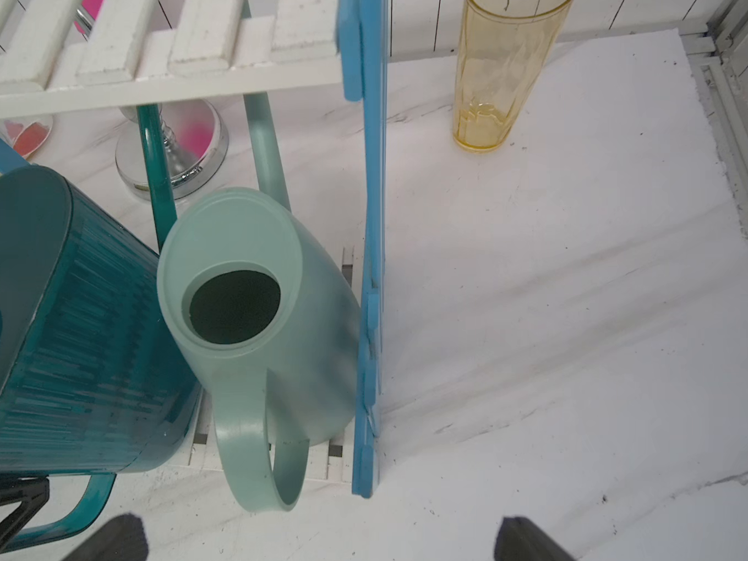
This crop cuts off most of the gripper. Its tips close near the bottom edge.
**Question:** Quick sanity check: is the yellowish tumbler at x=509, y=25 closer than 20 inches to the end effector tips?
**Answer:** yes

